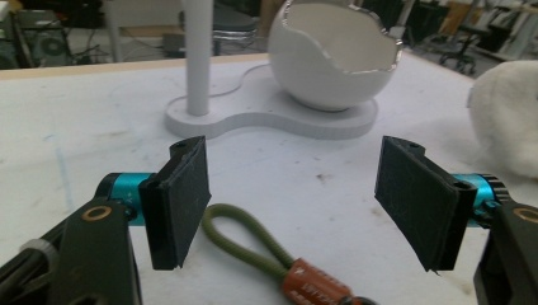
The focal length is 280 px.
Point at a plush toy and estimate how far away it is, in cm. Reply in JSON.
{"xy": [503, 98], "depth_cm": 27.1}
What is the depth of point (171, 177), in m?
0.077
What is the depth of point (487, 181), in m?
0.083
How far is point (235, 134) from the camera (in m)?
0.263
